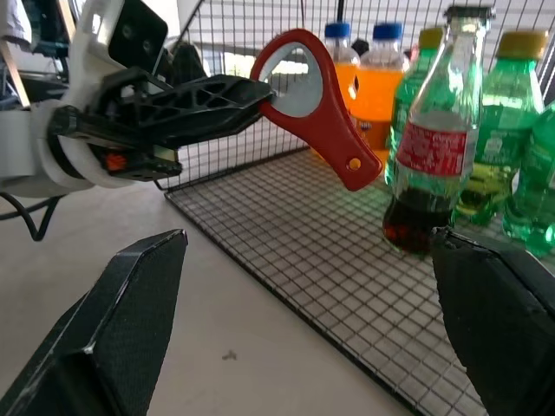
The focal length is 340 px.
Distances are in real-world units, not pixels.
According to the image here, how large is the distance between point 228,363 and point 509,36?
307 millimetres

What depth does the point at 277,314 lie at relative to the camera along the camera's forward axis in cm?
23.4

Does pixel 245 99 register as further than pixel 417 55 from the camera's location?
No

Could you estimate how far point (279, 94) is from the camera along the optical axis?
0.605 feet

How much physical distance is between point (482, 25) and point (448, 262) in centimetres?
19.6

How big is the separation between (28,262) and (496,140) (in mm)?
395

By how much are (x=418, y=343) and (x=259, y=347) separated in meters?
0.098

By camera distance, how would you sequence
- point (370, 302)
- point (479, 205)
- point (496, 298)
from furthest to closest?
point (479, 205), point (370, 302), point (496, 298)

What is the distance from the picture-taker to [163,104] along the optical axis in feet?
0.610

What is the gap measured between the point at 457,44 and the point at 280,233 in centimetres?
19.4

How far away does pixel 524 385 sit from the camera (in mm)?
61

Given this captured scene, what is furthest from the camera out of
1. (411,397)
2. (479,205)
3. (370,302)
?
(479,205)

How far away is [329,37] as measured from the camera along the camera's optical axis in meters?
0.391

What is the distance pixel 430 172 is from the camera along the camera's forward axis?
0.243m

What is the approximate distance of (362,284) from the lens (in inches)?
9.94

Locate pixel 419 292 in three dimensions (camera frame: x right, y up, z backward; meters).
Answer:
(0.104, -0.062, -0.245)

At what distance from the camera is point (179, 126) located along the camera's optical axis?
183 mm

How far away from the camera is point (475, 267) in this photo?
76 mm

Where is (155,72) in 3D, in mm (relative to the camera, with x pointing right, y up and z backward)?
(-81, 92, -231)

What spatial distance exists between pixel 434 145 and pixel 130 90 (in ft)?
0.650

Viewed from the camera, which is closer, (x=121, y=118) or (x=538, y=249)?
(x=121, y=118)

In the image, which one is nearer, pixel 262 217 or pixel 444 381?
pixel 444 381

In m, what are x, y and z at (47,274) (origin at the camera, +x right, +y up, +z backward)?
(-0.180, -0.053, -0.266)
